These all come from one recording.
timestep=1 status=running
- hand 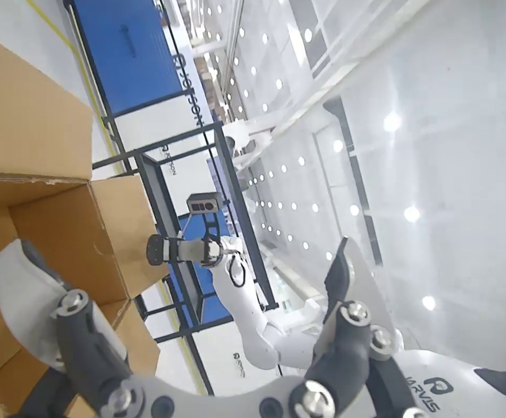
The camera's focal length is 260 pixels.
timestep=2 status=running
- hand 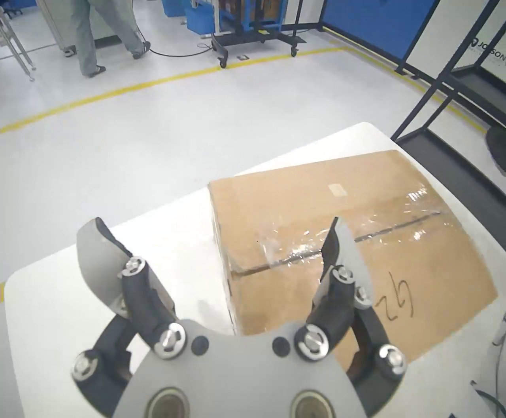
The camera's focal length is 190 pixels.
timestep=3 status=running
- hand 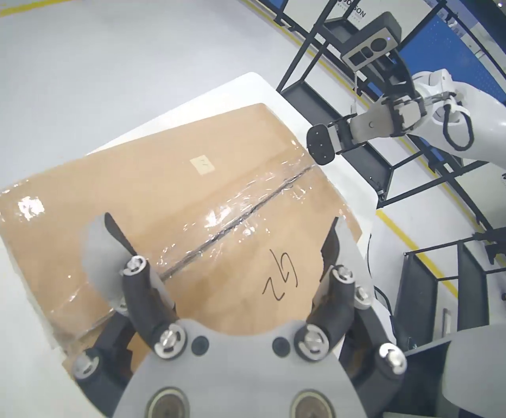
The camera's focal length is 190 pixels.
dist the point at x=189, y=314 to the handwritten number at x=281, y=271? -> About 0.09 m, straight-line.
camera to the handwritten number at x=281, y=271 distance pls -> It's about 0.18 m away.
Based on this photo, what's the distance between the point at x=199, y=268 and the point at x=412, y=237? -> That's roughly 2.17 m.
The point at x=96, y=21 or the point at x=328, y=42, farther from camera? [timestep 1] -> Looks like the point at x=328, y=42.
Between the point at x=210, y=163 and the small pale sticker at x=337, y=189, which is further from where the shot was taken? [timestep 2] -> The farther one is the point at x=210, y=163.
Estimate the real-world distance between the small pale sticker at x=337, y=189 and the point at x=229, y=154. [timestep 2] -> About 1.17 m.
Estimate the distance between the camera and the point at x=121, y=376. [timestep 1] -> Approximately 0.06 m.
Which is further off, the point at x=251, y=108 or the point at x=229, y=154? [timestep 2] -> The point at x=251, y=108 sits farther back.
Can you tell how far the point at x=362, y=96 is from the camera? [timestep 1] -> The depth is 4.93 m.
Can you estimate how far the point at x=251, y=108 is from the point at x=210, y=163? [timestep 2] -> The distance is about 0.72 m.
